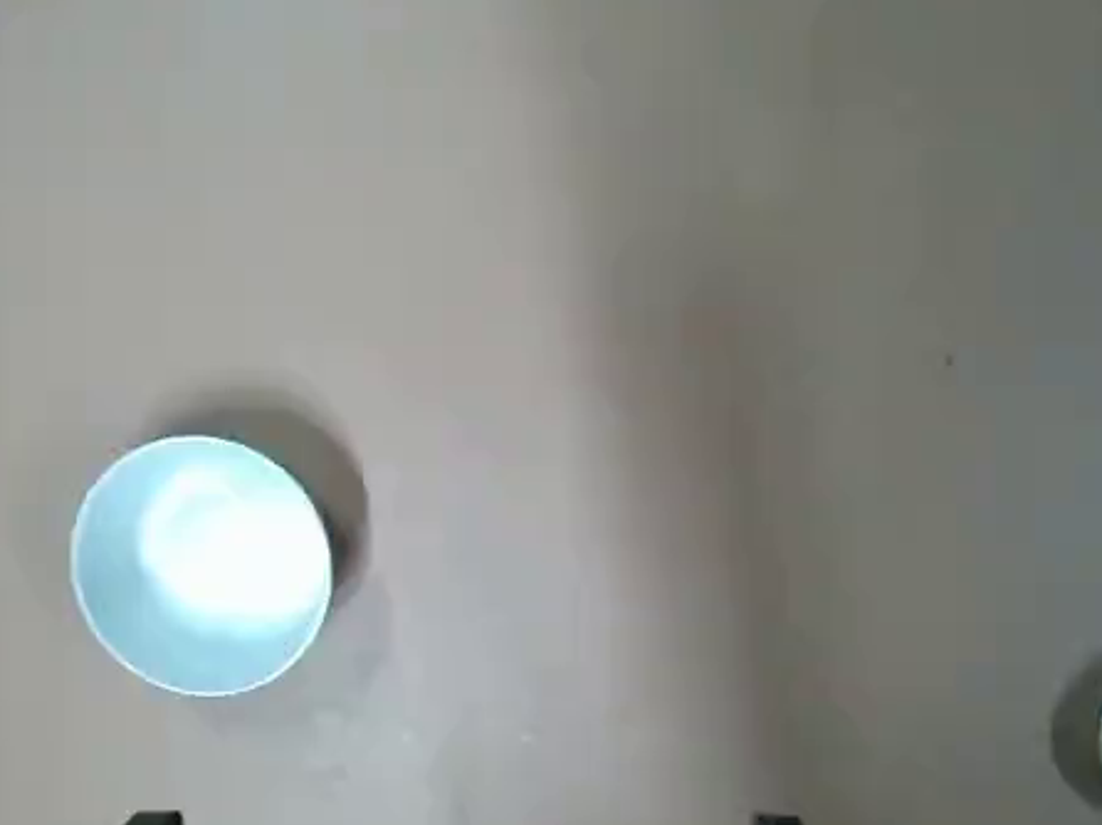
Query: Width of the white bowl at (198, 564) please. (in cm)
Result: 11.8 centimetres
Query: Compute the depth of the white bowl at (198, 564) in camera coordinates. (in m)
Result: 0.469 metres
